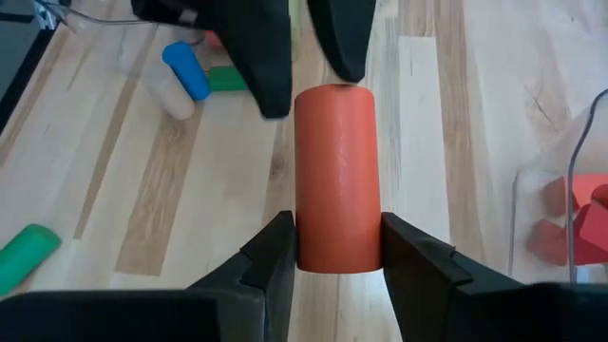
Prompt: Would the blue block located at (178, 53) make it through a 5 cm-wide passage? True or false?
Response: true

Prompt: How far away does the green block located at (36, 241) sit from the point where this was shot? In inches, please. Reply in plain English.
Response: The distance from the camera to the green block located at (36, 241) is 10.9 in.

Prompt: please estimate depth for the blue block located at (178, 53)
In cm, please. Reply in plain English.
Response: The camera is separated from the blue block located at (178, 53) by 30.0 cm.

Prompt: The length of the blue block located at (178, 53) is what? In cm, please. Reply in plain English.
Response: The real-world length of the blue block located at (178, 53) comes to approximately 6.4 cm.

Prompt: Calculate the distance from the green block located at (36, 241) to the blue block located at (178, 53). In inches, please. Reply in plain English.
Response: From the green block located at (36, 241) to the blue block located at (178, 53) it is 8.5 in.

